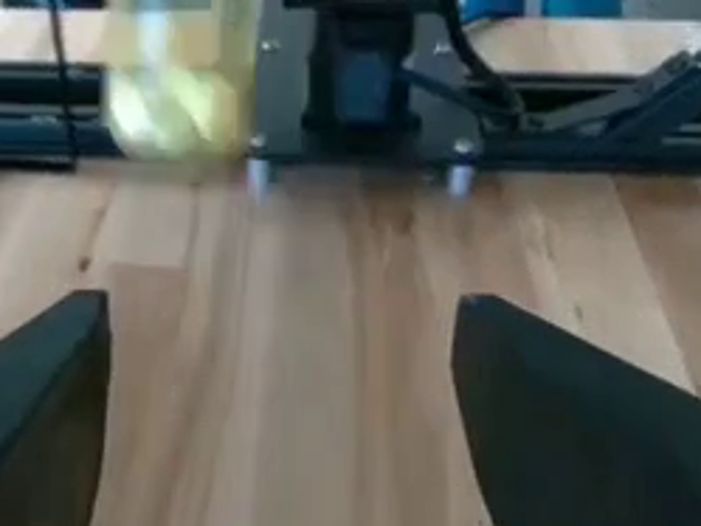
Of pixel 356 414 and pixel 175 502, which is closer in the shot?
pixel 175 502

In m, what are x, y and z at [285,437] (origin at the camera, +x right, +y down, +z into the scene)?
(-0.027, 0.068, 0.366)

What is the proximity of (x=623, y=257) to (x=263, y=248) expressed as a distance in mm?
173

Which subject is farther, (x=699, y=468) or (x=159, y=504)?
(x=159, y=504)

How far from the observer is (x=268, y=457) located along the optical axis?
358 millimetres

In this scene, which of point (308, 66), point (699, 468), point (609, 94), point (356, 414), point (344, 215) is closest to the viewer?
point (699, 468)

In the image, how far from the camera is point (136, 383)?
0.379m

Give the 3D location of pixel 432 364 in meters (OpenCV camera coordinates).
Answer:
(0.033, 0.042, 0.400)

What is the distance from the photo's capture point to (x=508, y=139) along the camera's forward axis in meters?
0.498

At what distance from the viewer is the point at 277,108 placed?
1.645 ft

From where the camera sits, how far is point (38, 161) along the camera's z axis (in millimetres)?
491

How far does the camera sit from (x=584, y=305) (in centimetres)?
43.3

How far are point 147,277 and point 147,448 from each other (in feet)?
0.330

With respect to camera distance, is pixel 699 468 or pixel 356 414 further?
pixel 356 414

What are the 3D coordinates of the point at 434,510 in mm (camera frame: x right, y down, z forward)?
(29, 89, 346)

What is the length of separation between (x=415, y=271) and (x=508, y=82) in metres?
0.128

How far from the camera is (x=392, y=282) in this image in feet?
1.434

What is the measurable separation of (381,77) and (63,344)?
15.94 inches

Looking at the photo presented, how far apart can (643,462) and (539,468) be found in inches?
0.67

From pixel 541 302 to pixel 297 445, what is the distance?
0.139 m

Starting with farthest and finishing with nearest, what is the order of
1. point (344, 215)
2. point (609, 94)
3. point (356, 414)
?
1. point (609, 94)
2. point (344, 215)
3. point (356, 414)

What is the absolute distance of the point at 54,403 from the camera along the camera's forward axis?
0.251 ft

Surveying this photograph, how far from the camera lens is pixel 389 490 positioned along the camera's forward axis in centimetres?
35.0
